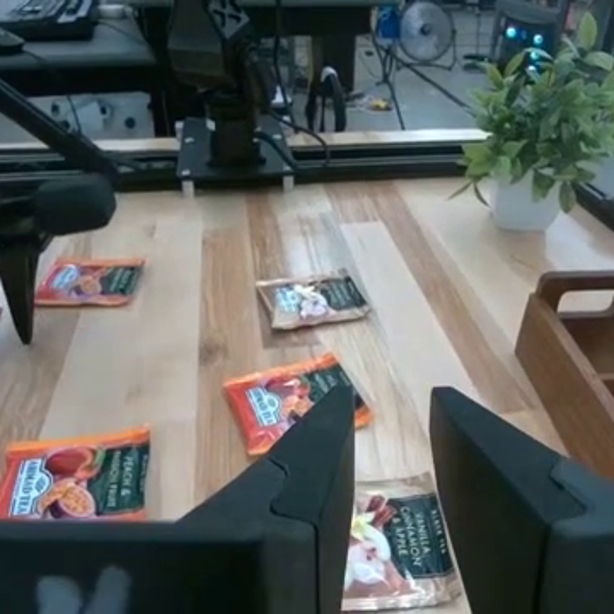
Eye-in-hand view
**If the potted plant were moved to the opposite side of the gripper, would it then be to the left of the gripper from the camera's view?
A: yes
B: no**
A

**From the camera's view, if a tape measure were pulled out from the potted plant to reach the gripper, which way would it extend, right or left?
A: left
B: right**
A

